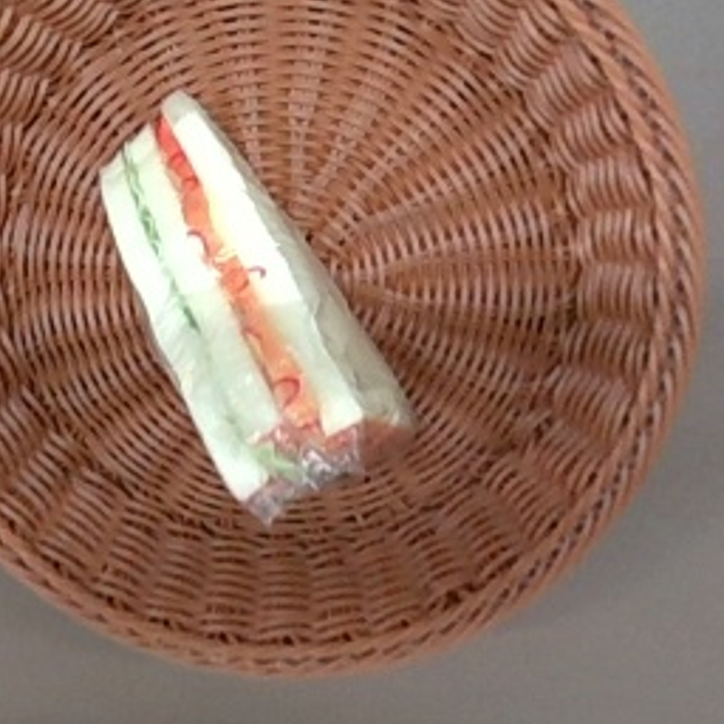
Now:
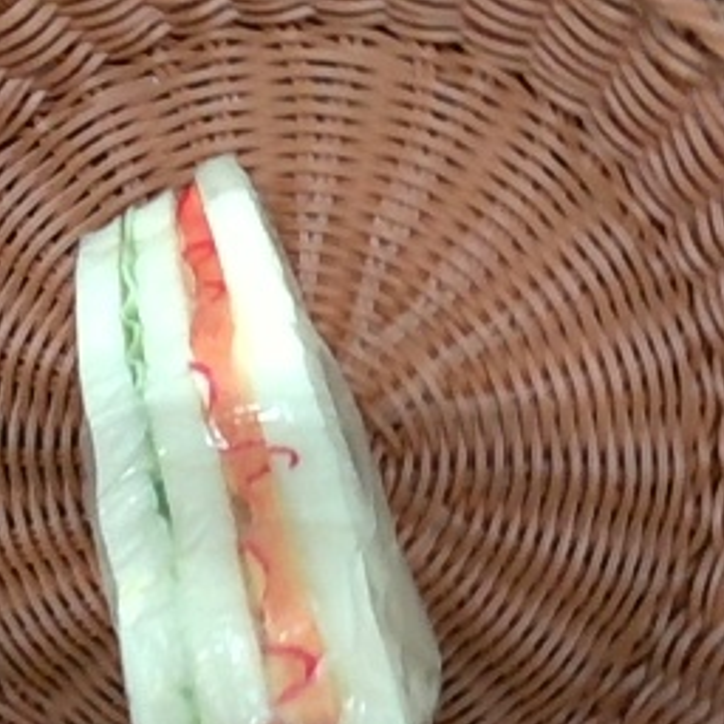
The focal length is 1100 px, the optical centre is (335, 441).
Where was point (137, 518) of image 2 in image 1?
[178, 332]
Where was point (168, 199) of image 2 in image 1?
[148, 131]
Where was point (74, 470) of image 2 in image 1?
[137, 330]
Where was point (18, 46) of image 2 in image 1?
[24, 55]
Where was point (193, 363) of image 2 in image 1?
[189, 231]
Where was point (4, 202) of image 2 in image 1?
[42, 161]
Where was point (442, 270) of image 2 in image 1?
[343, 128]
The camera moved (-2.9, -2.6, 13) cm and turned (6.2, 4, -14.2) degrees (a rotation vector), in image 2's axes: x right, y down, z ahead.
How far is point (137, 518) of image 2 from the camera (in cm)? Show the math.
In image 1: (178, 332)
Lens distortion: small
Corrected for the turn = (178, 332) rotated by (-6.2, -4, 14.2) degrees = (118, 405)
Disparity in y = 405 - 518 = -113 px
Pixels from centre = 405 - 441 = -36 px
Depth = (focal length · move down - pixels from centre · move ahead) / disparity = (1100 · (-2.6) - (-36) · 13) / (-113) = (-2860 - (-468)) / (-113) = -2392 / (-113) = 21.2 cm
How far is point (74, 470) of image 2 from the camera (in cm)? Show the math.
In image 1: (137, 330)
Lens distortion: small
Corrected for the turn = (137, 330) rotated by (-6.2, -4, 14.2) degrees = (78, 393)
Disparity in y = 393 - 470 = -77 px
Pixels from centre = 393 - 441 = -48 px
Depth = (focal length · move down - pixels from centre · move ahead) / disparity = (1100 · (-2.6) - (-48) · 13) / (-77) = (-2860 - (-624)) / (-77) = -2236 / (-77) = 29.0 cm
